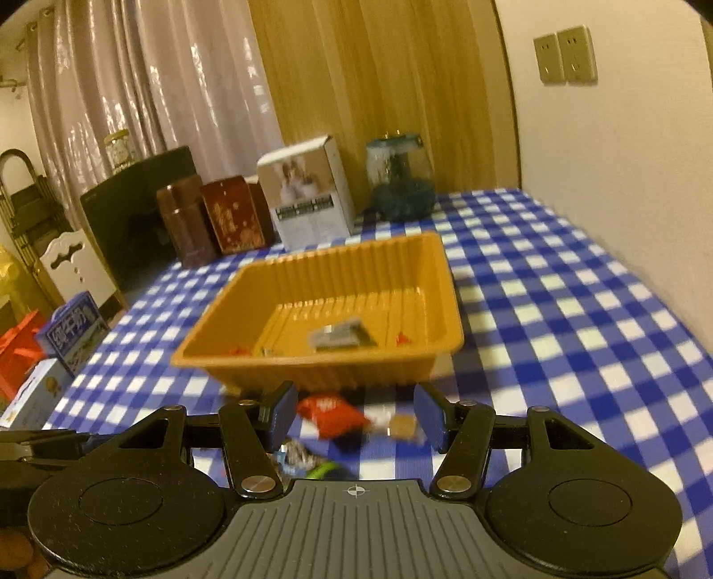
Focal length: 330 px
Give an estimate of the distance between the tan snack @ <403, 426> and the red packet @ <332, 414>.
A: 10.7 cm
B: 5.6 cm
B: 5.6 cm
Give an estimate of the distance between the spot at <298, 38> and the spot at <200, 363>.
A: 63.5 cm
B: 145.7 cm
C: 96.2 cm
A: 63.5 cm
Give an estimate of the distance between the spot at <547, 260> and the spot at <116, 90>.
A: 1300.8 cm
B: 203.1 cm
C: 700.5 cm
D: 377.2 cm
B: 203.1 cm
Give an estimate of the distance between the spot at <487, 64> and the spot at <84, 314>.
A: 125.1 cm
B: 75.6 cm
A: 125.1 cm
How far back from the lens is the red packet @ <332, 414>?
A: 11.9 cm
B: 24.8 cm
B: 24.8 cm
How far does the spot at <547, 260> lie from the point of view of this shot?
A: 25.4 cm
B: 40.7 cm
B: 40.7 cm
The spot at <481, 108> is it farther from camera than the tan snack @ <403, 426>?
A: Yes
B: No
A: Yes
